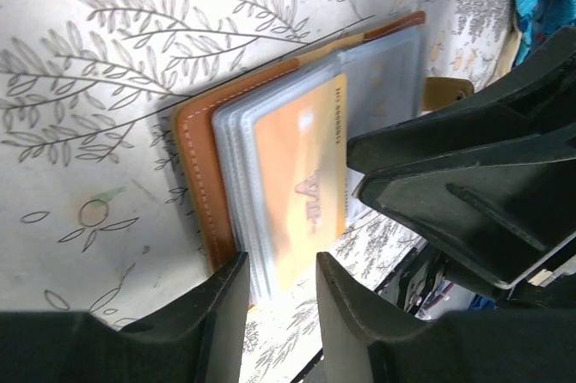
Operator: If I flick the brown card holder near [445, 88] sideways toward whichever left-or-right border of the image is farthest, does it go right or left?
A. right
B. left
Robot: B
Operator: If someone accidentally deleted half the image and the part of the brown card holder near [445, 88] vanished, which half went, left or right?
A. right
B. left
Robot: A
